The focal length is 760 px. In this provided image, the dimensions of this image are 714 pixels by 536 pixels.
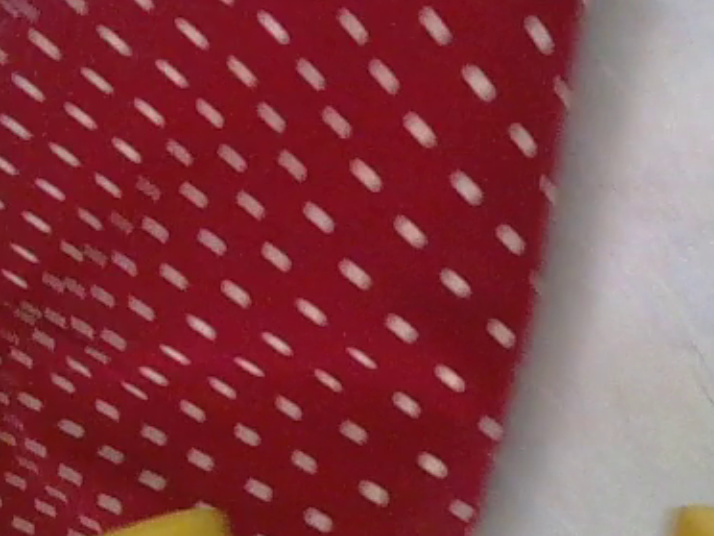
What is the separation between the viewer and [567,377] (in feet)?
0.472

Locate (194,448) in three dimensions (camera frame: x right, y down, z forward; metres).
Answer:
(-0.037, 0.042, 0.180)

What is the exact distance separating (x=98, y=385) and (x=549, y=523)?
11.3cm

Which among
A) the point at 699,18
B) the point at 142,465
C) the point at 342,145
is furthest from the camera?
the point at 142,465

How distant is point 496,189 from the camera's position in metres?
0.135

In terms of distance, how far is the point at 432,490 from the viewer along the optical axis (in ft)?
0.505

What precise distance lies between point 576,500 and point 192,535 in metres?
0.085

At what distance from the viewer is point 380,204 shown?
14.7 cm

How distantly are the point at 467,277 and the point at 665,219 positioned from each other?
0.123 ft

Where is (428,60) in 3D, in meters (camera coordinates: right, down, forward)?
(0.013, -0.038, 0.137)

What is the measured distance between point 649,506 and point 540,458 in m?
0.023

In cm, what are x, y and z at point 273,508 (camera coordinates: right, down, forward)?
(-1.8, 5.4, 17.2)

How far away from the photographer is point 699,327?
12.9cm

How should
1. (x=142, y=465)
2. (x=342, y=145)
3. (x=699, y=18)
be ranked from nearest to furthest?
(x=699, y=18)
(x=342, y=145)
(x=142, y=465)

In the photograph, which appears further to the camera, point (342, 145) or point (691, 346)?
point (342, 145)

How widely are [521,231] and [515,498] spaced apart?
0.183 feet

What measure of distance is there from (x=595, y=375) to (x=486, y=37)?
0.216 feet

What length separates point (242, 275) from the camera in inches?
6.61

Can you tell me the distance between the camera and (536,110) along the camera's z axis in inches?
5.12

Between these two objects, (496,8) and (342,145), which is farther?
(342,145)

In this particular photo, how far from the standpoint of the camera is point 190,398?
17.8 cm

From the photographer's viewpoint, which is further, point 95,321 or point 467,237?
point 95,321

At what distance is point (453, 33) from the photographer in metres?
0.133
